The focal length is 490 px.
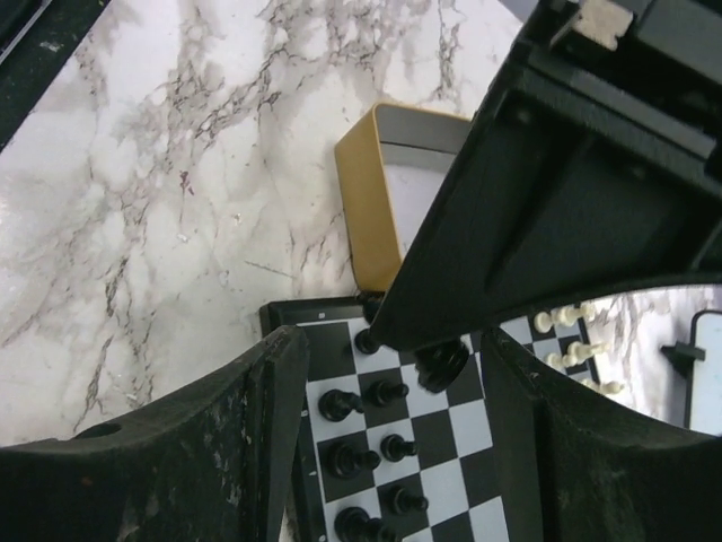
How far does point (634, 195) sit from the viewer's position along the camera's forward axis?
0.363 feet

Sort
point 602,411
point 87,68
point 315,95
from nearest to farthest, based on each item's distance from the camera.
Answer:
point 602,411
point 87,68
point 315,95

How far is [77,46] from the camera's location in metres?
0.276

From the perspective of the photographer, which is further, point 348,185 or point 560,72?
point 348,185

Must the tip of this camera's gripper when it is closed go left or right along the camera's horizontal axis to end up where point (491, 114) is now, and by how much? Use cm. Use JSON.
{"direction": "right", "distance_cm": 2.0}

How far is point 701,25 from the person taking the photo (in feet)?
0.279

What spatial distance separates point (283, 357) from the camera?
12.2cm

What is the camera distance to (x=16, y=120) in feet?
0.823

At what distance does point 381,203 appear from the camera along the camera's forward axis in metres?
0.296

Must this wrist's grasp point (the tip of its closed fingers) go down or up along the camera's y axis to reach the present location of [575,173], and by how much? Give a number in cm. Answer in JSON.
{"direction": "up", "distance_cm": 4.3}

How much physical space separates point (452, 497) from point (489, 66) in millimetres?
389

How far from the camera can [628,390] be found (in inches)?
17.62

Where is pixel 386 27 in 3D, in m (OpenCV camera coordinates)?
(0.022, -0.203, 0.408)

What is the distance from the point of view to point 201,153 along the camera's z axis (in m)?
0.295

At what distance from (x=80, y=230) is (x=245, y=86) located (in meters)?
0.137

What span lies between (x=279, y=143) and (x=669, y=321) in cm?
46.8

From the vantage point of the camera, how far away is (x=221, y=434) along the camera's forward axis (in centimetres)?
8.4

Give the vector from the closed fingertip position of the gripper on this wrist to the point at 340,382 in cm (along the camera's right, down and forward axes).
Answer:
(-2.1, 4.3, 13.1)

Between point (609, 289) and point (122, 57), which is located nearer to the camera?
point (609, 289)

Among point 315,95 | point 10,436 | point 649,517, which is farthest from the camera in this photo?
point 315,95

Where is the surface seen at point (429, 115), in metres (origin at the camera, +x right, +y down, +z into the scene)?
(0.048, -0.107, 0.335)

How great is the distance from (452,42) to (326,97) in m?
0.171

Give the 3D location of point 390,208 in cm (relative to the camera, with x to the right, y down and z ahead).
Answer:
(1.8, -3.7, 28.9)

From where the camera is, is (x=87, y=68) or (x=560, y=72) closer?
(x=560, y=72)

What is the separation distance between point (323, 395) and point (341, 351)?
0.028 m

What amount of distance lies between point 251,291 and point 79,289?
82mm

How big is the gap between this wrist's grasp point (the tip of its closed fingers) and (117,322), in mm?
162
